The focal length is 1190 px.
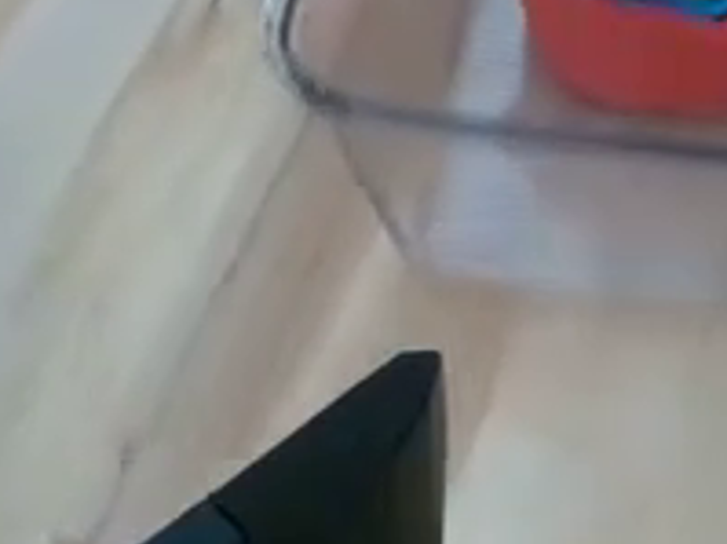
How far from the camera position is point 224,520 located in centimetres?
7.4

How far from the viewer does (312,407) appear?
297mm

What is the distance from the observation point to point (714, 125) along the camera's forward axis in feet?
1.030

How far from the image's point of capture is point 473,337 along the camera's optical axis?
0.298 m

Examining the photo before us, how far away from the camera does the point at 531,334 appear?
296 mm

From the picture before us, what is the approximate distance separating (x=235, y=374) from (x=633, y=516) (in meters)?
0.104

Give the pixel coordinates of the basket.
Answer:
(425, 107)

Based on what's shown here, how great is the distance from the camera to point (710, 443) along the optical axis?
10.91 inches

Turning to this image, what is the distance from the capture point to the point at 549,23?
11.93 inches

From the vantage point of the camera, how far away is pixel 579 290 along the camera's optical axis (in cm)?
29.9

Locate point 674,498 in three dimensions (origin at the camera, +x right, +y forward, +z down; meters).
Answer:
(0.073, 0.273, 0.053)

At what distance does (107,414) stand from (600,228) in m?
0.133

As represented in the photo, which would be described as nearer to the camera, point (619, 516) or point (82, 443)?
point (619, 516)

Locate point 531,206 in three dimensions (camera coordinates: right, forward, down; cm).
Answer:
(4.5, 31.0, -1.8)

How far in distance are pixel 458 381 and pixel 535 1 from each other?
3.92 inches

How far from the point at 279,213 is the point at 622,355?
9.9cm
